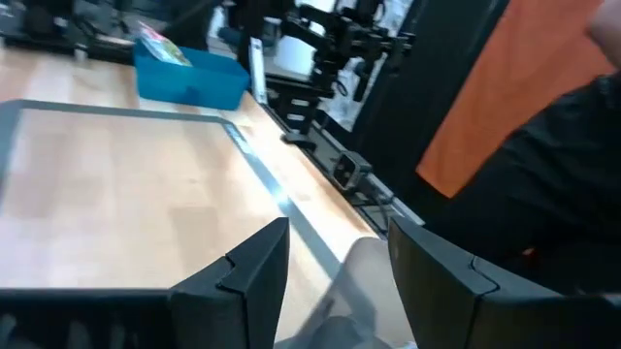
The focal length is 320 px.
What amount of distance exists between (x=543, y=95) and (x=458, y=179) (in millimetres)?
630

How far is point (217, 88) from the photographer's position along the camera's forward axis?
0.550 meters

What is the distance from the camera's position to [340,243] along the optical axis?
1.176 feet

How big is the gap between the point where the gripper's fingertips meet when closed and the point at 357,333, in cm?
19.2

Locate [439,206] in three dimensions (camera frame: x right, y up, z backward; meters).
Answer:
(0.835, -0.188, -2.074)

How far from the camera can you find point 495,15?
1.763 metres

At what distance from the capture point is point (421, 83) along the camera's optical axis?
2188mm

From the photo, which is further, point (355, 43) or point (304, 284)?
point (355, 43)

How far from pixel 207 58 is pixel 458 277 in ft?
2.159

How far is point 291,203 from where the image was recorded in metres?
0.396

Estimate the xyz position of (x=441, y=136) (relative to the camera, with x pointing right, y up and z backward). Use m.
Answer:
(0.832, 0.269, -2.034)

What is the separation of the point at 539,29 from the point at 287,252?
80.07 inches

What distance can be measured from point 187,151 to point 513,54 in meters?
1.882

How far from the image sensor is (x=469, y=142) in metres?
1.891

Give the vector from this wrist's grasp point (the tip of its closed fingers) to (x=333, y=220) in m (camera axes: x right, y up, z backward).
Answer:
(0.015, -0.034, -0.282)

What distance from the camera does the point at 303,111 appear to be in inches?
34.12

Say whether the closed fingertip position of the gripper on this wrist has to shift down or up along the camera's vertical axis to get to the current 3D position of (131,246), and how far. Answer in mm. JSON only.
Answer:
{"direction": "down", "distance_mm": 39}

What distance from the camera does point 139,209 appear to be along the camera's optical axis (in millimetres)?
301

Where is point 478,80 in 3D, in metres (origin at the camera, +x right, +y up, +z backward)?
(0.975, 0.568, -1.832)

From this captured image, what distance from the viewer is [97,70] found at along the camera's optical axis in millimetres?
547

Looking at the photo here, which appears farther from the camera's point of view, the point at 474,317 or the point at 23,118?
the point at 23,118

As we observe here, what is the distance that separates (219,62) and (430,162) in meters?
1.764

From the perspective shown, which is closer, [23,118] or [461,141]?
[23,118]

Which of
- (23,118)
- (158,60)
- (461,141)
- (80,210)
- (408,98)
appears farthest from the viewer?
(408,98)

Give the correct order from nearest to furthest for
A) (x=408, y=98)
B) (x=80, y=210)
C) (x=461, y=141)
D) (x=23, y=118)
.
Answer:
(x=80, y=210)
(x=23, y=118)
(x=461, y=141)
(x=408, y=98)

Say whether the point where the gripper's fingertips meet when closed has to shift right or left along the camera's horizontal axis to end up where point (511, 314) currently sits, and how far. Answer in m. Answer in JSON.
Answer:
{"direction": "right", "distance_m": 0.022}

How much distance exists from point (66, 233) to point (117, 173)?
97 millimetres
